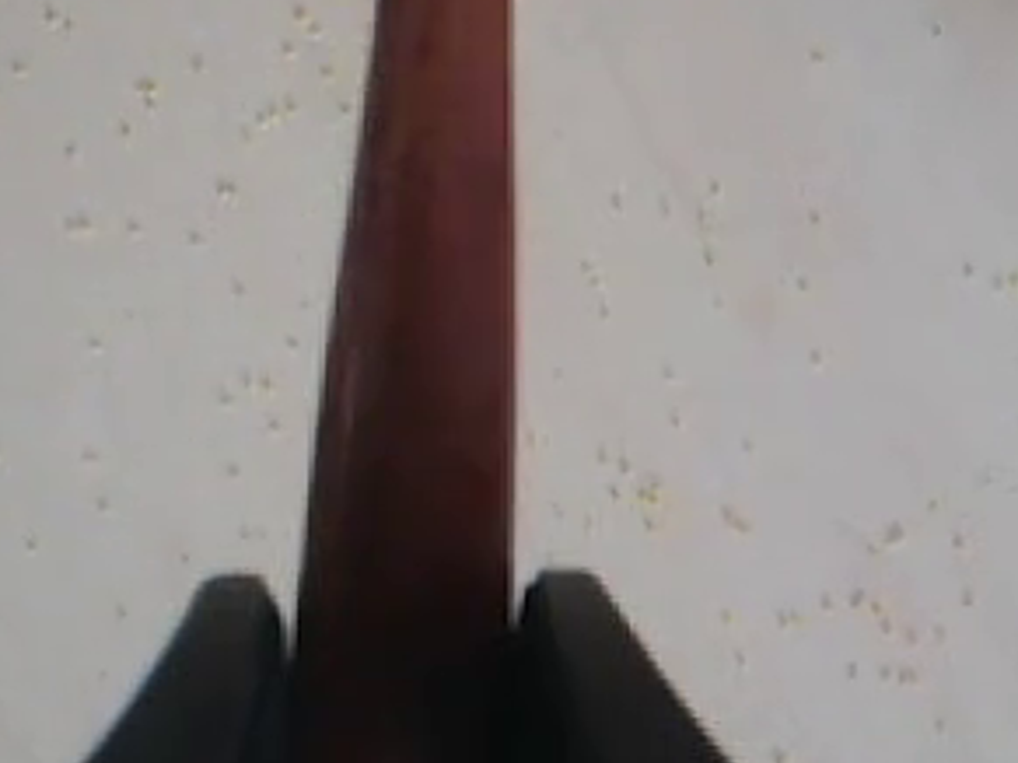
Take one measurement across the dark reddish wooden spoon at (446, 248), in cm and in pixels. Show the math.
Physical size ≈ 1.1 cm
Endpoints: (342, 241), (513, 253)
Size in pixels = sqrt((513 - 342)^2 + (253 - 241)^2) = 171 px
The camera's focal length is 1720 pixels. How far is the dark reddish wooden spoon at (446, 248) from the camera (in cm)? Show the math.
Depth = focal length * physical size / size in pixels = 1720 * 1.1 / 171 = 11.1 cm
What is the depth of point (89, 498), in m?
0.322
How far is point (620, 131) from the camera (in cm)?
32.5
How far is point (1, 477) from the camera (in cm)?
32.1
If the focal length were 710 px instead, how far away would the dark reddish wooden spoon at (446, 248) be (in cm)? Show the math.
Depth = focal length * physical size / size in pixels = 710 * 1.1 / 171 = 4.6 cm
